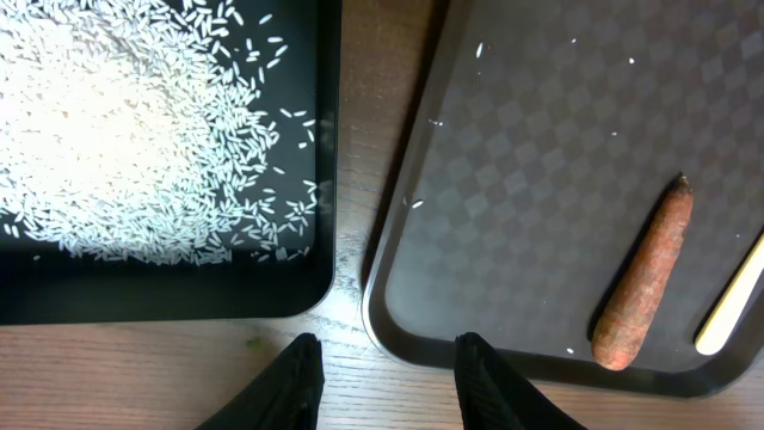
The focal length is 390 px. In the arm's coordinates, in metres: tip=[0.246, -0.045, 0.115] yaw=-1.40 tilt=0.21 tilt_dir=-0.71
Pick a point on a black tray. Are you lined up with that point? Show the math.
Black tray: at (605, 99)
Where the gripper would land: (346, 203)
Gap right in the picture ≈ 0.146 m
Gap up in the picture ≈ 0.056 m
Picture right, in the arm's axes = (cos(yaw), sin(yaw)) = (cos(-1.40), sin(-1.40)) = (0.170, -0.985)
Picture up, in the arm's axes = (-sin(yaw), cos(yaw)) = (0.985, 0.170)
Move = gap right * picture right + gap up * picture up = 0.146 * (0.170, -0.985) + 0.056 * (0.985, 0.170) = (0.080, -0.134) m
Goal = tip + move = (0.246, -0.045) + (0.080, -0.134) = (0.326, -0.179) m
Length of the move = sqrt(0.080^2 + (-0.134)^2) = 0.156 m
Lined up (within 0.02 m)? 0.156 >= 0.02, so no
